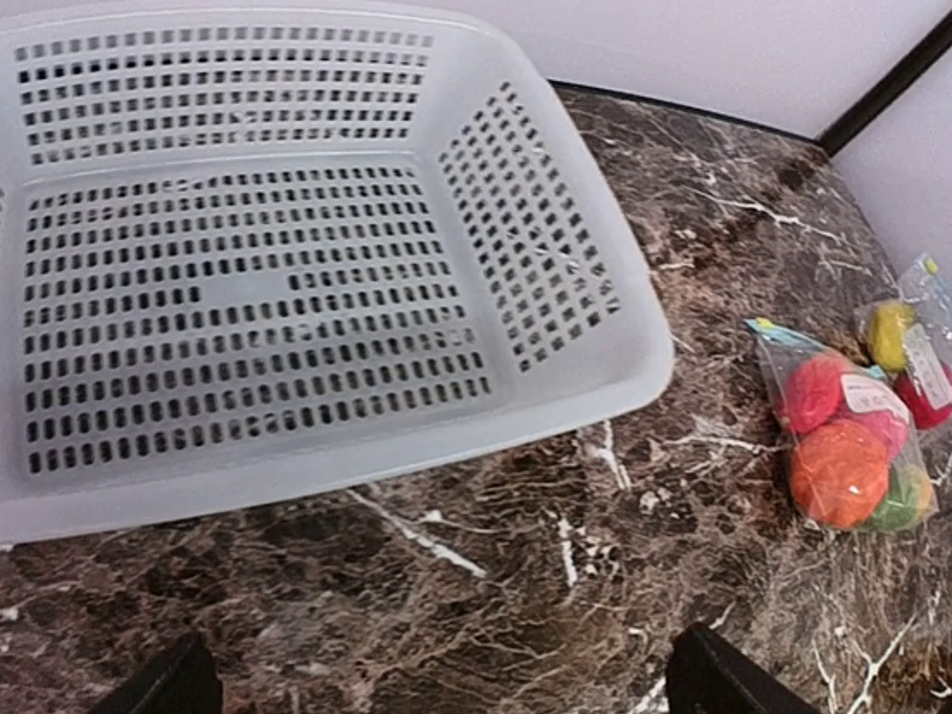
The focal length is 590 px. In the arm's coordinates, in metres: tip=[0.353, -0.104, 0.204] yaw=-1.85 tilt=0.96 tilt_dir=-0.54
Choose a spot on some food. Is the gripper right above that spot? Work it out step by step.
Food: at (839, 464)
Spot straight below the gripper: (305, 650)
Offset right in the image ≈ 0.350 m
Offset up in the image ≈ 0.098 m
Image right, in the arm's axes = (cos(yaw), sin(yaw)) = (cos(-1.85), sin(-1.85)) = (-0.276, -0.961)
Image up, in the arm's axes = (-sin(yaw), cos(yaw)) = (0.961, -0.276)
Move = offset right × image right + offset up × image up = 0.350 × (-0.276, -0.961) + 0.098 × (0.961, -0.276) = (-0.002, -0.363) m
Target = tip + move = (0.353, -0.104) + (-0.002, -0.363) = (0.351, -0.467) m
Distance to move = √((-0.002)² + (-0.363)²) = 0.363 m
Lined up (within 0.02 m)? 0.363 ≥ 0.02, so no
